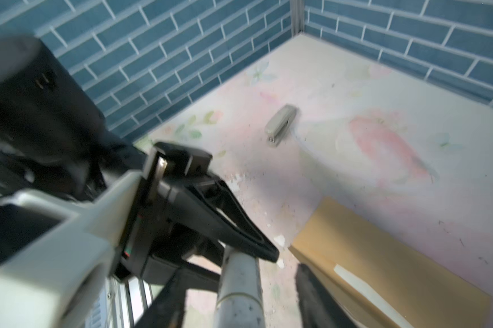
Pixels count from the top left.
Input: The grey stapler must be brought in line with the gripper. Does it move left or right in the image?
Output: left
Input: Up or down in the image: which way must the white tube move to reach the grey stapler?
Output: up
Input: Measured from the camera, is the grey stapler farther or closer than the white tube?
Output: farther
